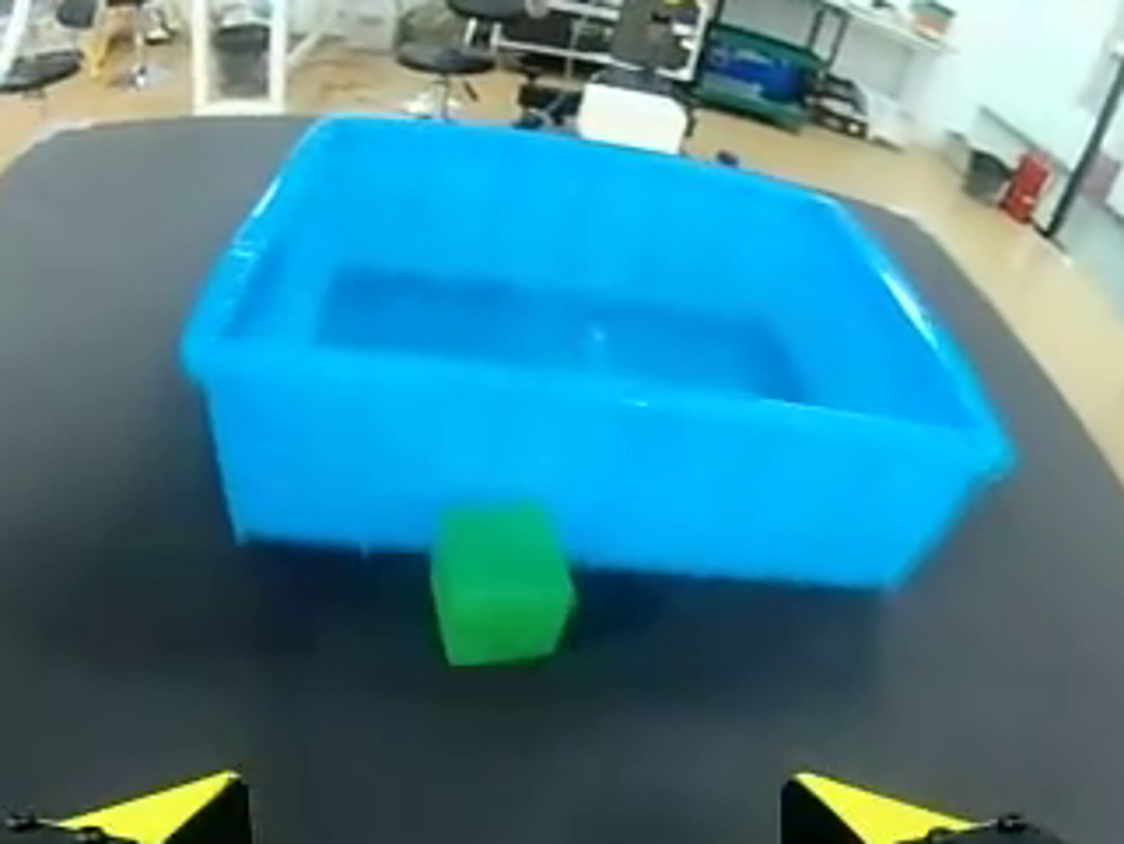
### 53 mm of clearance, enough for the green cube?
yes

